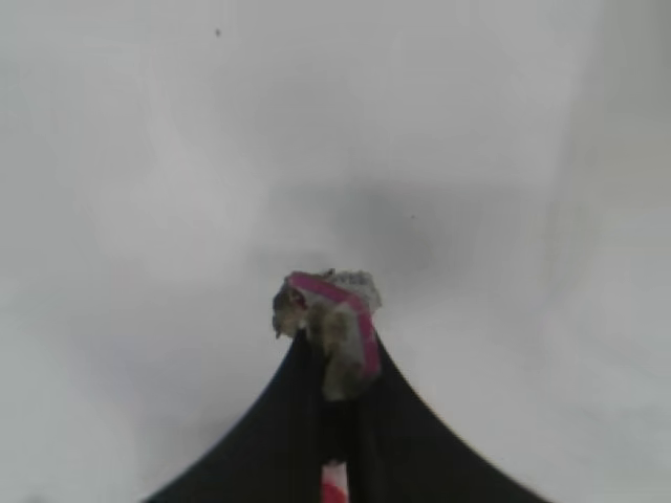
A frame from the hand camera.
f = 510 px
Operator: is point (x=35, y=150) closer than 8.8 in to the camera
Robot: Yes
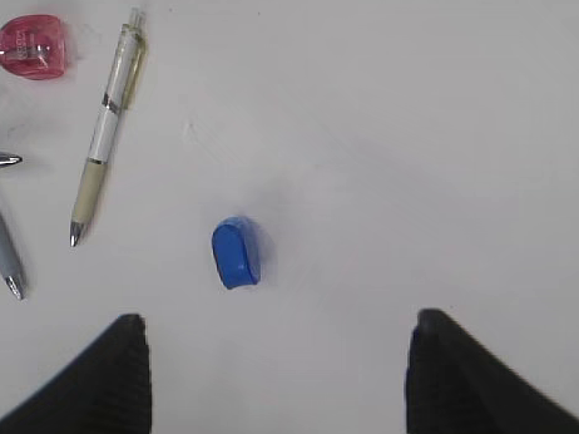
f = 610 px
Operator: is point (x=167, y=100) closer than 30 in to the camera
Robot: Yes
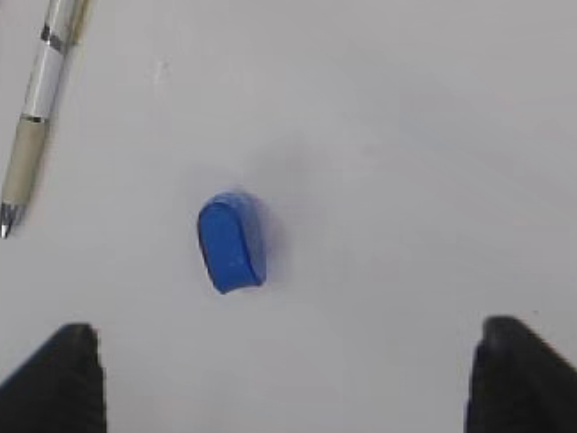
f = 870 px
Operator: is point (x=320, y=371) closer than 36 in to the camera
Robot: Yes
